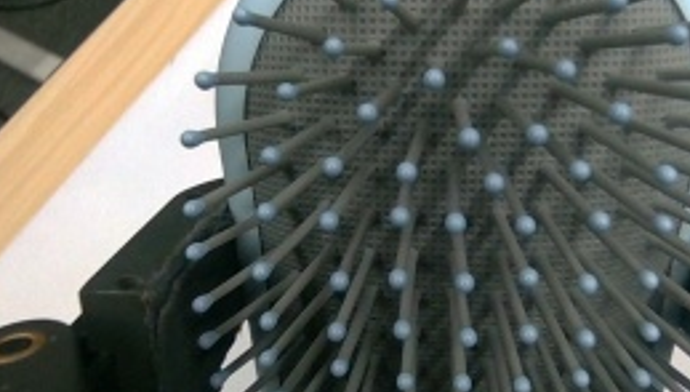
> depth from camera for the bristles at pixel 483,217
8.3 cm
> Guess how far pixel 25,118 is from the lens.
44.6 cm
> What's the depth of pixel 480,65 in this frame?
8.0 cm
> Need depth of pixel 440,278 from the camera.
8.6 cm
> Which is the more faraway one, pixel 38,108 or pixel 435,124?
pixel 38,108
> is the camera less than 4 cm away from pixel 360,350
no
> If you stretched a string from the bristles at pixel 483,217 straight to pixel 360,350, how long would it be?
2.7 cm
